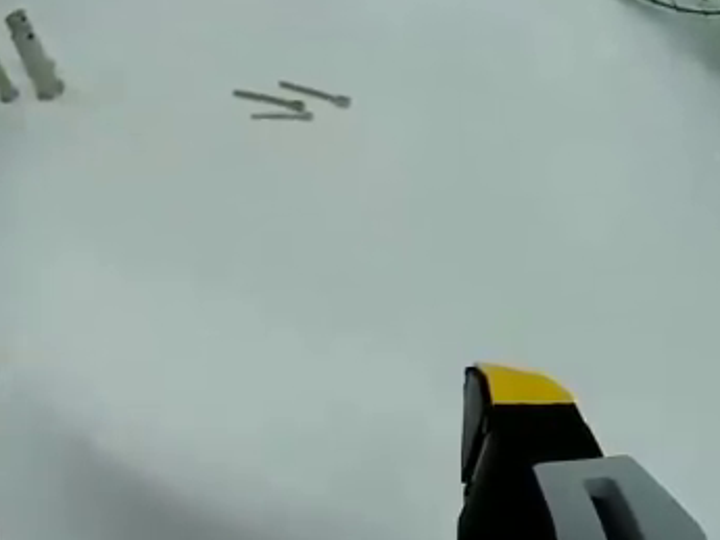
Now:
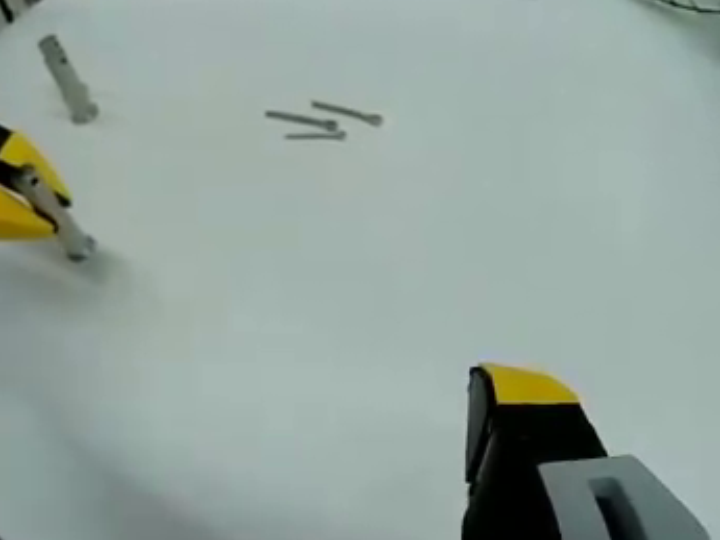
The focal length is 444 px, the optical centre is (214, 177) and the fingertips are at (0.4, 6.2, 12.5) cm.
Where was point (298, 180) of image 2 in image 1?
[264, 162]
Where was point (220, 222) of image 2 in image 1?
[186, 202]
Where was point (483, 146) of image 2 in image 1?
[453, 134]
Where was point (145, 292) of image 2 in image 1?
[116, 275]
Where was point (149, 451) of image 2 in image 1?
[127, 436]
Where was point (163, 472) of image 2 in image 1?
[143, 458]
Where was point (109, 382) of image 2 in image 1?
[84, 366]
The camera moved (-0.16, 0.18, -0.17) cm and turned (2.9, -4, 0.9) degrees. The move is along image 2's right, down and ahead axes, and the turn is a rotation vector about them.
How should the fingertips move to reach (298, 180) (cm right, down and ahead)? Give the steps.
Same point in image 1: (264, 162)
Lens distortion: small
Without the rotation = (264, 162) rotated by (-2.9, 4, -0.9) degrees = (296, 183)
Shift in y = 183 − 180 = 3 px, too small to triangulate
Estimated depth ≈ 26.3 cm
Right of the camera = (x − centre x) × depth ÷ focal length = (298 − 214) × 26.3 ÷ 444 = 5.0 cm
Down from the camera = (y − centre y) × depth ÷ focal length = (180 − 177) × 26.3 ÷ 444 = 0.2 cm
From the fingertips = (right, down, depth) − fingertips = (5.0, 0.2, 26.3) − (0.4, 6.2, 12.5) = (4.6, -6.0, 13.8) cm
Is that point where the fingertips would close? no
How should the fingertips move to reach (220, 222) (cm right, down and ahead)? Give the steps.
Same point in image 1: (186, 202)
Lens distortion: small
Without the rotation = (186, 202) rotated by (-2.9, 4, -0.9) degrees = (218, 225)
Shift in y = 225 − 222 = 3 px, too small to triangulate
Estimated depth ≈ 25.6 cm
Right of the camera = (x − centre x) × depth ÷ focal length = (220 − 214) × 25.6 ÷ 444 = 0.3 cm
Down from the camera = (y − centre y) × depth ÷ focal length = (222 − 177) × 25.6 ÷ 444 = 2.6 cm
From the fingertips = (right, down, depth) − fingertips = (0.3, 2.6, 25.6) − (0.4, 6.2, 12.5) = (-0.1, -3.6, 13.1) cm
Is that point where the fingertips would close? no
